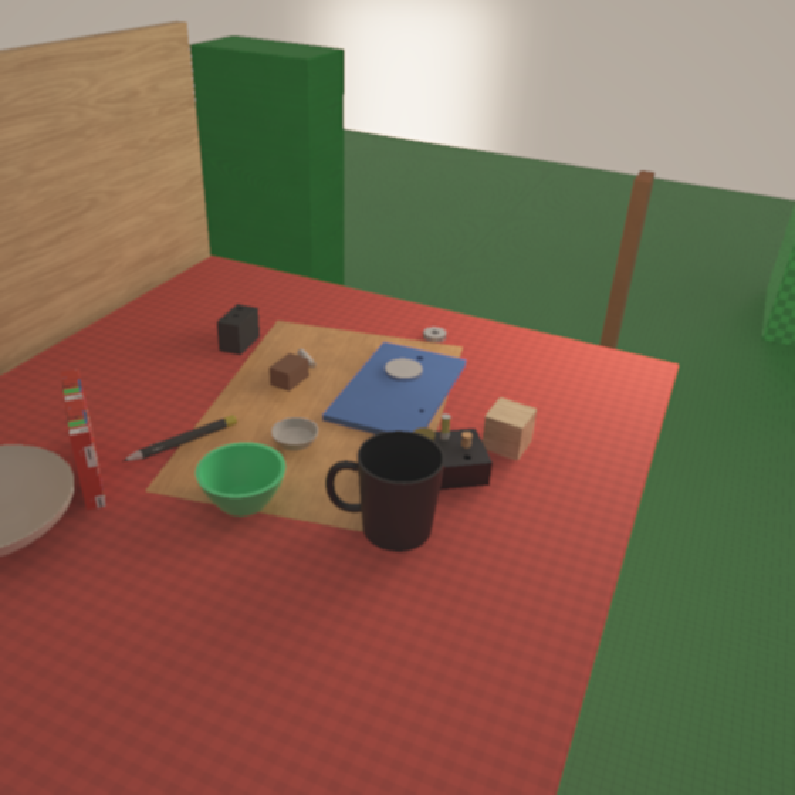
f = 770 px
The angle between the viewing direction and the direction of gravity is 57 deg.
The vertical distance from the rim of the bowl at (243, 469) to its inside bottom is 0.04 metres.
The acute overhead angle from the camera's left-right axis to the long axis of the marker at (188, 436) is 39 deg.
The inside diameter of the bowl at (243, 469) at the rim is 0.09 metres.
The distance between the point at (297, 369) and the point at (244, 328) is 0.13 metres.
